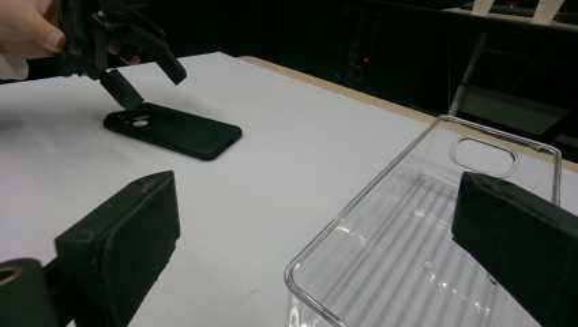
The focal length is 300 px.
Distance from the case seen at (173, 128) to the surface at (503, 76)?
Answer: Measured point to point, the surface at (503, 76) and the case seen at (173, 128) are 75.0 in apart.
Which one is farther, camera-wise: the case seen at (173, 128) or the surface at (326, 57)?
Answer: Out of the case seen at (173, 128) and the surface at (326, 57), the one further from the camera is the surface at (326, 57).
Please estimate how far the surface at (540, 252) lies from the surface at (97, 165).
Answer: Between the surface at (540, 252) and the surface at (97, 165), the distance is 13.9 in.
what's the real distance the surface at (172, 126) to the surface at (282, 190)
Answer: The segment joining the surface at (172, 126) and the surface at (282, 190) has a length of 6.8 in.
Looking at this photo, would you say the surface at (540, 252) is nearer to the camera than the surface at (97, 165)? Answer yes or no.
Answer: Yes
